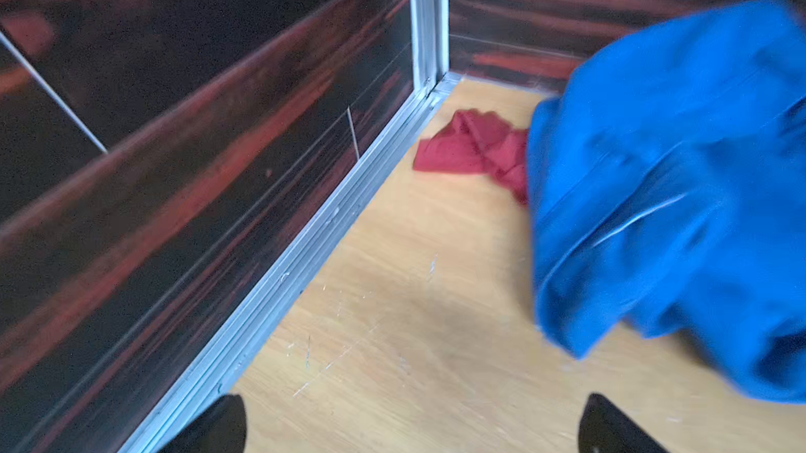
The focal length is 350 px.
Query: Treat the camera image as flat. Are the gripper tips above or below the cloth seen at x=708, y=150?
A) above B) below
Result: B
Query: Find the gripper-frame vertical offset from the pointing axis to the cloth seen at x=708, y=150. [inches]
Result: 0.5 inches up
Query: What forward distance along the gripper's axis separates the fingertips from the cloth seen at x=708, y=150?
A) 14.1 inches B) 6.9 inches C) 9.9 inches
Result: B
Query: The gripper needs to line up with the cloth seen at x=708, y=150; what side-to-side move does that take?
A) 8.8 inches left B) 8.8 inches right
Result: B
